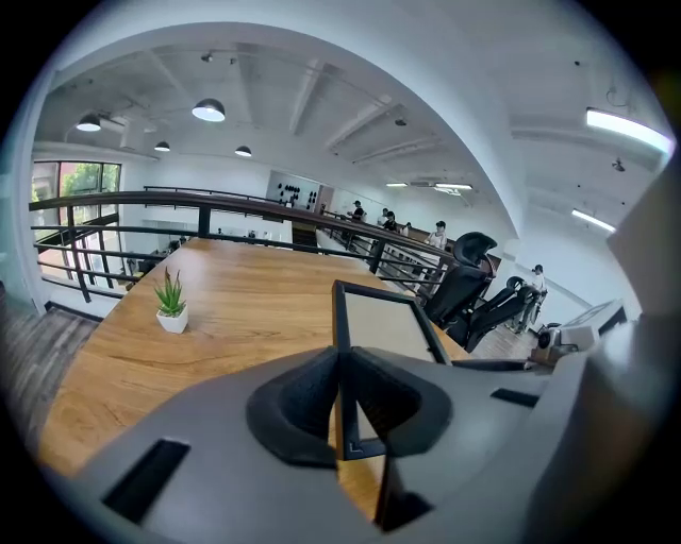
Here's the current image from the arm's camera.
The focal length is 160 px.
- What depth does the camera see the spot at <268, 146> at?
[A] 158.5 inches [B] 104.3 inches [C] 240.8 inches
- A
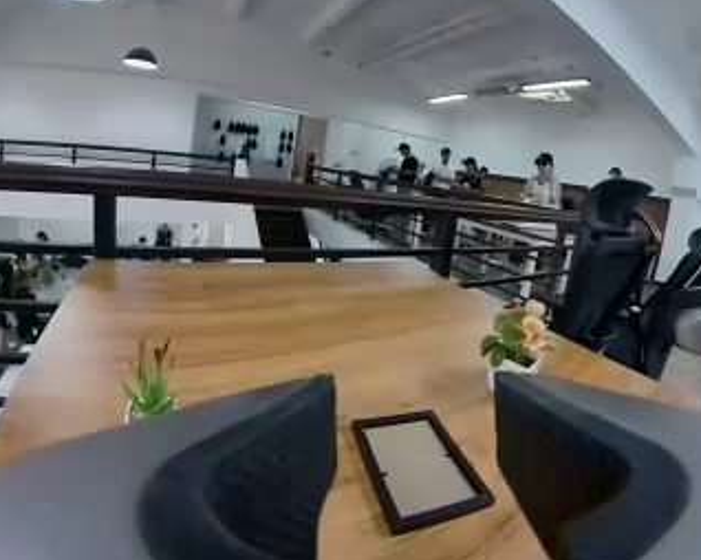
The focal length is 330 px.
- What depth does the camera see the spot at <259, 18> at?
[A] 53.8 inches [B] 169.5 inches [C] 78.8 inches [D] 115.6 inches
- B
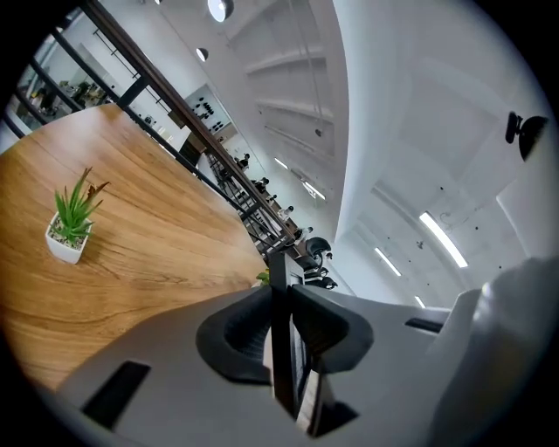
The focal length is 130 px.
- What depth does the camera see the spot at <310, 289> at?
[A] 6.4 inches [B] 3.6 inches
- B
